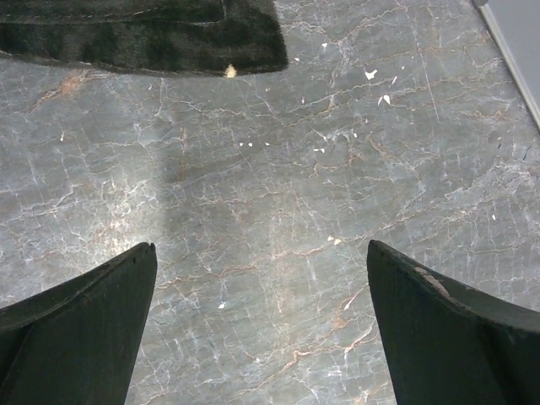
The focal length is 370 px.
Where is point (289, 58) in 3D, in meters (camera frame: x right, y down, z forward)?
(0.016, -0.114, 0.289)

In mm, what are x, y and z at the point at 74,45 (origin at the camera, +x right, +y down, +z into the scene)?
(-133, -107, 245)

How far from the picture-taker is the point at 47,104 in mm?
251

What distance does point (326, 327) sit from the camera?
32.0 centimetres

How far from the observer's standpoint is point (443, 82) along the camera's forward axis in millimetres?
322

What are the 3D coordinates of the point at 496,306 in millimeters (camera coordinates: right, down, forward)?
(51, 24, 82)

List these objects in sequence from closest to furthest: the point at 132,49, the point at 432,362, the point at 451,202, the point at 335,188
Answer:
the point at 432,362
the point at 132,49
the point at 335,188
the point at 451,202

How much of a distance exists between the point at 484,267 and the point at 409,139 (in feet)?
0.489

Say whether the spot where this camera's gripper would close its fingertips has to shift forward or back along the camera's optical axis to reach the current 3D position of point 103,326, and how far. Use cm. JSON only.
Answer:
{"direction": "back", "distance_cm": 5.1}

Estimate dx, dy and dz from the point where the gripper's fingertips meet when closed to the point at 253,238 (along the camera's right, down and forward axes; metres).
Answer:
(-0.009, 0.010, 0.147)

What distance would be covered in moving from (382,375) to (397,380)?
254 millimetres

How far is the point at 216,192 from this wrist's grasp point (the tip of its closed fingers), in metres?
0.144

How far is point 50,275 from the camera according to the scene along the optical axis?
10.36 inches

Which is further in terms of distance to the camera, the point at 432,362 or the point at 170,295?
the point at 170,295

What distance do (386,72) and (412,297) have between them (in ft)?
0.833

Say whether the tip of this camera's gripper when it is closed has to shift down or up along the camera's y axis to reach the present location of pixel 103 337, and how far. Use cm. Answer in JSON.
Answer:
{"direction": "down", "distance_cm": 1.8}

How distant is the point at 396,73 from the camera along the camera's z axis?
0.311 metres

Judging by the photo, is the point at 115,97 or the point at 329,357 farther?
the point at 329,357

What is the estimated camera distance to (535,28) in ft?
1.110

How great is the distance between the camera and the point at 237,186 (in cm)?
28.9

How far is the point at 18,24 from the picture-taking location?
23.4 cm

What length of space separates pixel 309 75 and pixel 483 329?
0.841ft

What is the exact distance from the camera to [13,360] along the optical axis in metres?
0.063

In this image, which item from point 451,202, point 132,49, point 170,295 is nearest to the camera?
point 132,49

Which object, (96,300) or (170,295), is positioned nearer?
(96,300)

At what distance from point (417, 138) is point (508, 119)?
0.323ft

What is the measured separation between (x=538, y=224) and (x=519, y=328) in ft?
1.228
